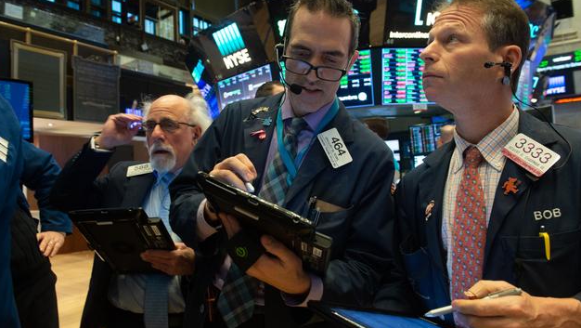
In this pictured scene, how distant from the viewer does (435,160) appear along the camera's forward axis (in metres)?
1.43

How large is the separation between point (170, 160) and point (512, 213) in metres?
1.49

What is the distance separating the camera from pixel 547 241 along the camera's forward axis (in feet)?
3.47

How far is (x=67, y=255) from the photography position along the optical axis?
22.6 feet

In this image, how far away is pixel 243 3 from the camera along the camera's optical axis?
4.82 meters

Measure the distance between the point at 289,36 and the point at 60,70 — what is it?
6892mm

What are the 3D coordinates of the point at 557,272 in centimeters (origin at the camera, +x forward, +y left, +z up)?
(106, -66, -27)

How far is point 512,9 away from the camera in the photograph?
1297 mm

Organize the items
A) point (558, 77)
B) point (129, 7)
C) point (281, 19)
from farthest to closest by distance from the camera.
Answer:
point (129, 7)
point (558, 77)
point (281, 19)

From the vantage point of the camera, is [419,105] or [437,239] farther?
[419,105]

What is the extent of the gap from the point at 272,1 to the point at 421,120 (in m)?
2.11

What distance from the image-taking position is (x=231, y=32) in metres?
4.44

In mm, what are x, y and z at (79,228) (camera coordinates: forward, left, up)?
(1608, 794, -241)

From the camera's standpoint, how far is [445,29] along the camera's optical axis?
1.30 metres

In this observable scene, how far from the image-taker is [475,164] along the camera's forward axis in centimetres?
129

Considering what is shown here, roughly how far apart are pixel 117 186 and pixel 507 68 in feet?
5.71

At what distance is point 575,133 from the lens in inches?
46.1

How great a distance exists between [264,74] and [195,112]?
89.1 inches

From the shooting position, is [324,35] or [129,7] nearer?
[324,35]

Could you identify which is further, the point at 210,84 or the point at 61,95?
the point at 61,95

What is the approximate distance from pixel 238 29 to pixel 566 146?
12.2 feet

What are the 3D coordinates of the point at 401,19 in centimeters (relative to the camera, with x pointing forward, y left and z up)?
(398, -103, 134)

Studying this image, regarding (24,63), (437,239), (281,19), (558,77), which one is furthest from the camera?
(558,77)
